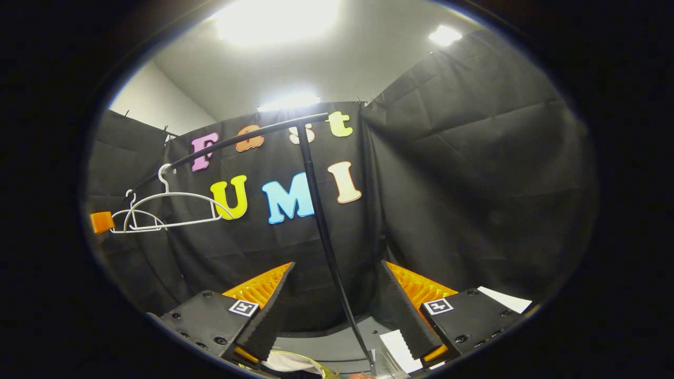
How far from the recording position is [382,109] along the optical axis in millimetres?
1038

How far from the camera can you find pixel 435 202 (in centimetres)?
69.7

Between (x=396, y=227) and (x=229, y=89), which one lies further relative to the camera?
(x=229, y=89)

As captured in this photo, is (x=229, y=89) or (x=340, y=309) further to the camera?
(x=229, y=89)

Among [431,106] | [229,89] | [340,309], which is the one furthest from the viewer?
[229,89]

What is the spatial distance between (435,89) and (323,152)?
2.791ft

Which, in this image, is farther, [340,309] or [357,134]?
[357,134]

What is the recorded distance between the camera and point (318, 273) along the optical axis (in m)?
0.916

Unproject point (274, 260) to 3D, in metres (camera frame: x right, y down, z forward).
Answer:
(-0.391, 0.465, 0.903)

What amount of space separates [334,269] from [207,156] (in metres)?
1.293

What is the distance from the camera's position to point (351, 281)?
96.3cm

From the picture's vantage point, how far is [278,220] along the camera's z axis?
3.196ft

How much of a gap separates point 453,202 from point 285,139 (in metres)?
1.122

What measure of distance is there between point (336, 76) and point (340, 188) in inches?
99.97

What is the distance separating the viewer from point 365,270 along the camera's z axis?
1.033m

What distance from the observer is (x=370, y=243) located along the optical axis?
1079 millimetres

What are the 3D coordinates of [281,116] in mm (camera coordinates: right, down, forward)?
(-460, -707, 1182)

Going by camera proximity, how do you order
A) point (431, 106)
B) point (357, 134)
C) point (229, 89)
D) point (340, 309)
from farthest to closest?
point (229, 89) > point (357, 134) > point (340, 309) > point (431, 106)

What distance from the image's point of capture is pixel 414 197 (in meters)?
0.820

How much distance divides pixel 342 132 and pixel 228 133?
90.8 cm

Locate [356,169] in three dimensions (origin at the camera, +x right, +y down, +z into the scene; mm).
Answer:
(129, -185, 1148)

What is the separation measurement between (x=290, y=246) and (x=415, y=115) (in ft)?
3.599

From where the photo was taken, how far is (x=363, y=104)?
132.3cm
